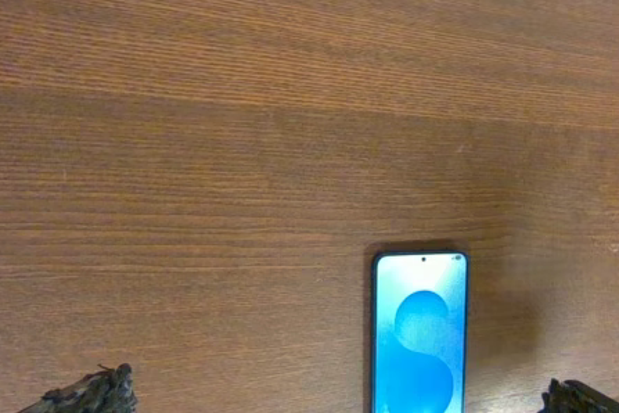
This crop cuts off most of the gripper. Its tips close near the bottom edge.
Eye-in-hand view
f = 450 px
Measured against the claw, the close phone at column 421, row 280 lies right.
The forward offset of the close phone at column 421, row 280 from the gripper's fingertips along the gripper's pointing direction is 0.206 m.
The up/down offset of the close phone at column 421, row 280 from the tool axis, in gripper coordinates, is 0.094 m down.
